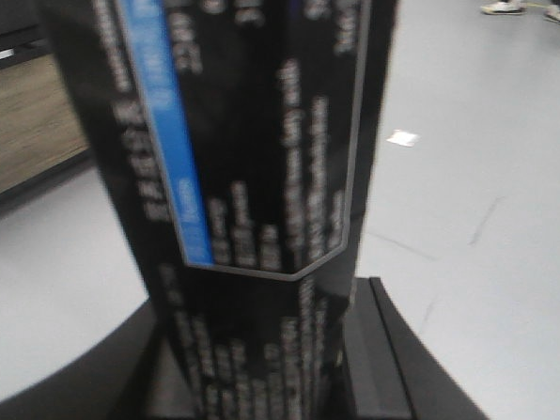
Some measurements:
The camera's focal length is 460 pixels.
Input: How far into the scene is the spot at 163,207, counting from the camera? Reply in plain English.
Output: The camera is 2.3 inches from the spot at 163,207.
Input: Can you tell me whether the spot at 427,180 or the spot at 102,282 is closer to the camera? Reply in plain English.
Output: The spot at 102,282 is closer to the camera.
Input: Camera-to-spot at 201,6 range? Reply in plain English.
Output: Close to 1.8 inches.
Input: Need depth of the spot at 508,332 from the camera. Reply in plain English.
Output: Close to 51.0 inches.
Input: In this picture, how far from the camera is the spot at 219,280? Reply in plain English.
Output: It's 2.6 inches away.
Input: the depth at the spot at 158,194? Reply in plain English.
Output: Close to 2.2 inches.
